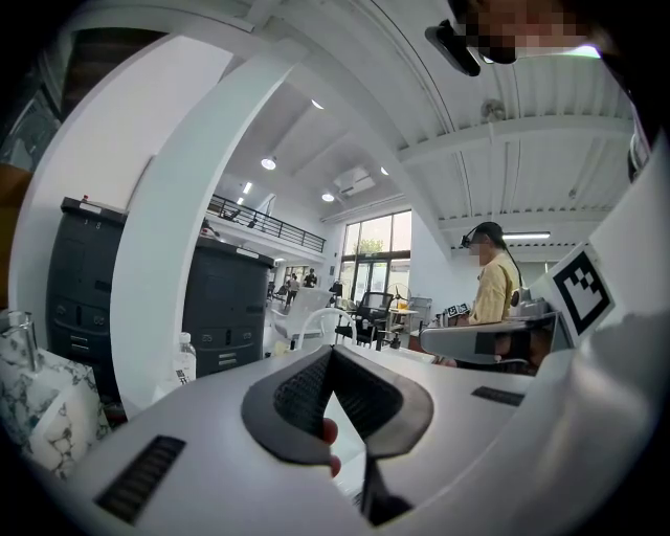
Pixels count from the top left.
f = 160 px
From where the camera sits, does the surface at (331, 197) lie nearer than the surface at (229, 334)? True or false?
False.
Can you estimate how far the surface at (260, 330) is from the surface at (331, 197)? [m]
6.31 meters.
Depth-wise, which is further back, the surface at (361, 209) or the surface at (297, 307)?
The surface at (361, 209).
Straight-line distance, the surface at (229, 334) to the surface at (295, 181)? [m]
6.64 meters.
